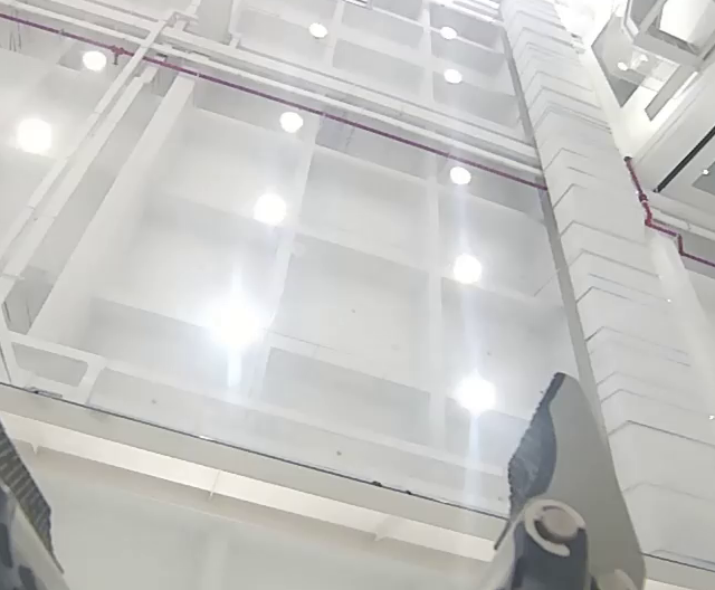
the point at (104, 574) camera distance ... 7.8 ft
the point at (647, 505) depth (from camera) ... 9.6 ft
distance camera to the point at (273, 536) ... 9.0 ft
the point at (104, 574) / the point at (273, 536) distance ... 2.9 ft
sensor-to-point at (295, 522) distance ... 9.3 ft
